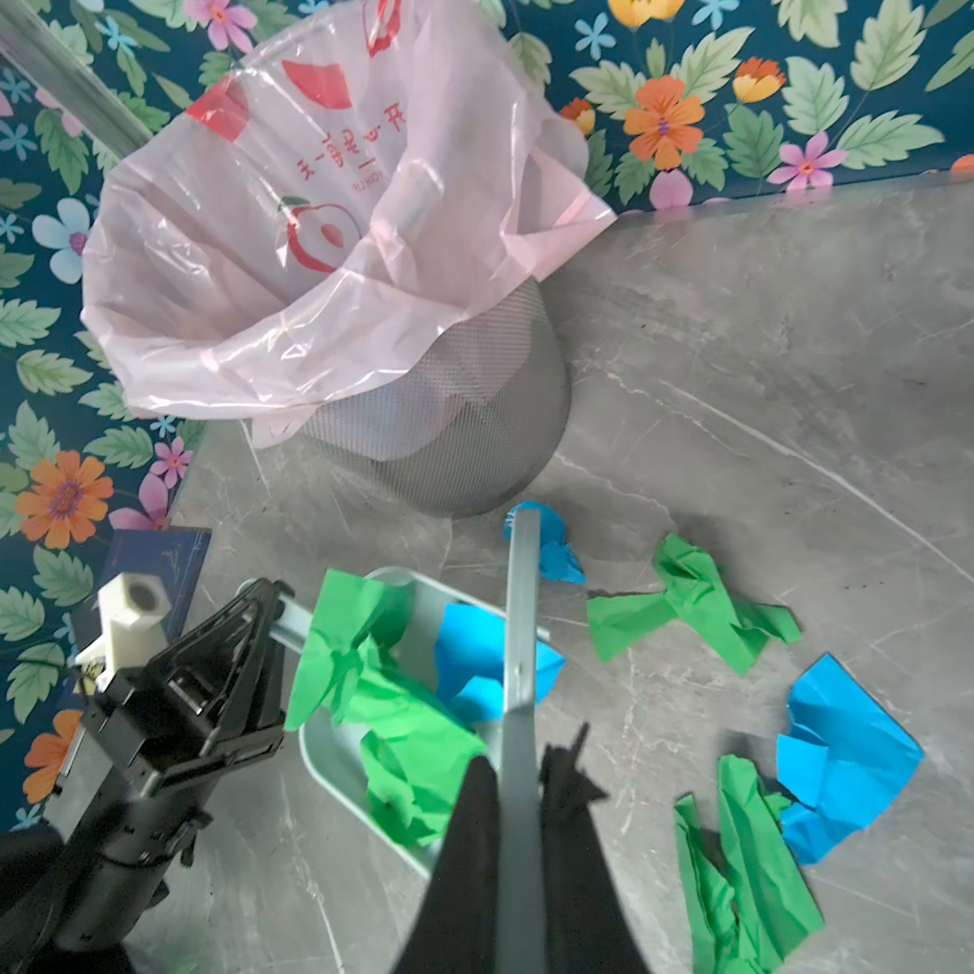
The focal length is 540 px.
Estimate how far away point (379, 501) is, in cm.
55.0
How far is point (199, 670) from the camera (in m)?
0.322
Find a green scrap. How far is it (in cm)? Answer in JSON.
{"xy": [754, 915], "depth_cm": 31.1}
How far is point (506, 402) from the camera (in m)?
0.435
